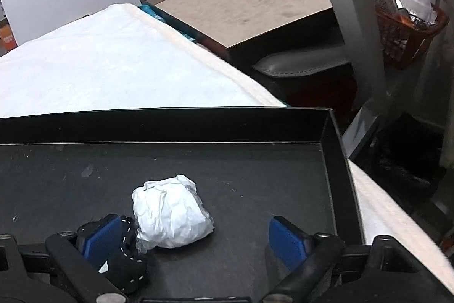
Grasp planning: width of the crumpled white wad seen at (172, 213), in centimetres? Approximately 3.8 centimetres.
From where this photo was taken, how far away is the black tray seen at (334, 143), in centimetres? It's about 17.2 centimetres away.
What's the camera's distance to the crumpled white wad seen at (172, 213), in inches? About 5.9 inches from the camera.
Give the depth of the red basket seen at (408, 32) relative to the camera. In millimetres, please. Estimated at 269 millimetres.
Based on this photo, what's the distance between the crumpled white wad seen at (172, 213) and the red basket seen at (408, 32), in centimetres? roughly 36.9 centimetres
